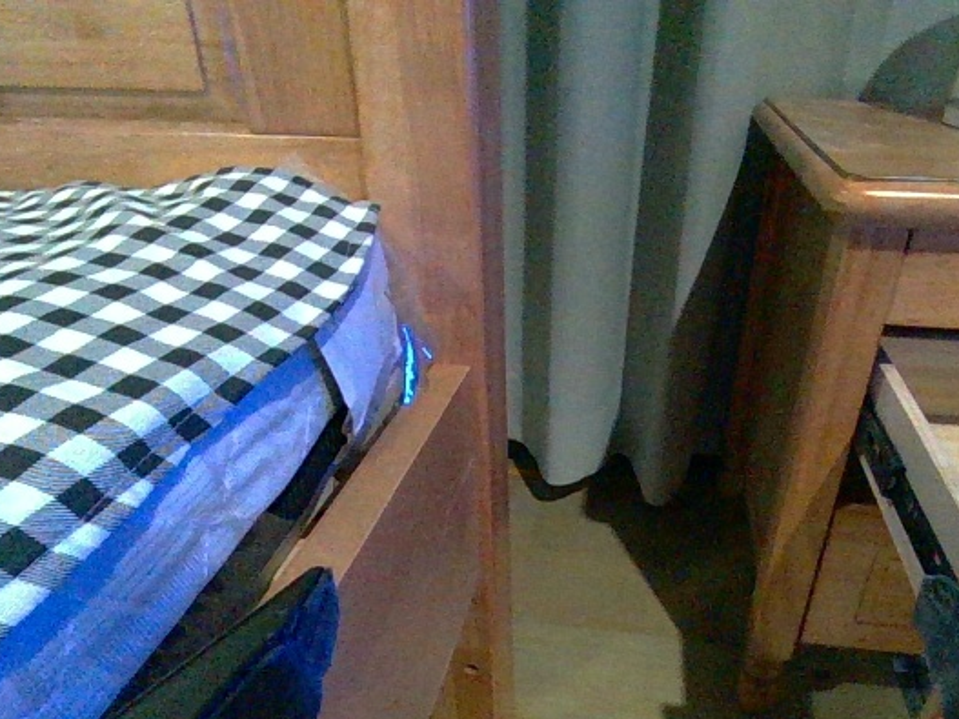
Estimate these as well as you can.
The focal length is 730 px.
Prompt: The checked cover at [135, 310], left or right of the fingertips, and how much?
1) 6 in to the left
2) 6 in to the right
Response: 1

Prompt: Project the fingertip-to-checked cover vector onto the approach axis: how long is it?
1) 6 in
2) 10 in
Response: 1

